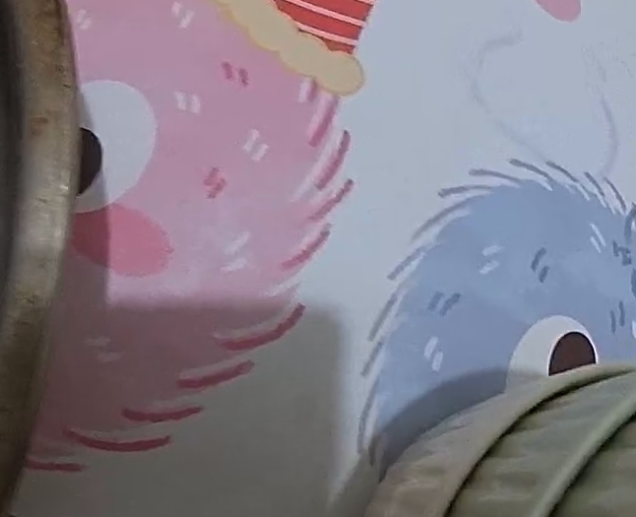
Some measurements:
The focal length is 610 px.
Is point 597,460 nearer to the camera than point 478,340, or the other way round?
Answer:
point 597,460
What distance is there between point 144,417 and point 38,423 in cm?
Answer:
2.5
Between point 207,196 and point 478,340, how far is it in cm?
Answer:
8.3
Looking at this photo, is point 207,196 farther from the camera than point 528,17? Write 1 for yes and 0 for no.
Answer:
0
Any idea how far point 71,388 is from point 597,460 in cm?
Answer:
10.9
